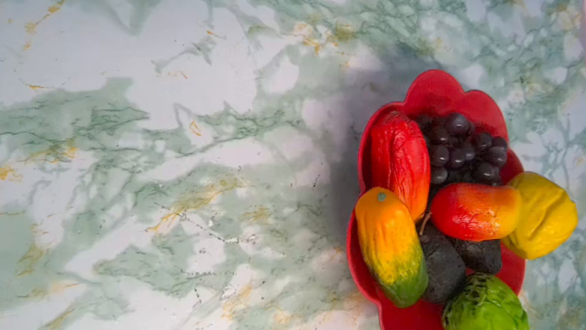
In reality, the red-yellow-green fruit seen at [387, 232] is 43mm wide.
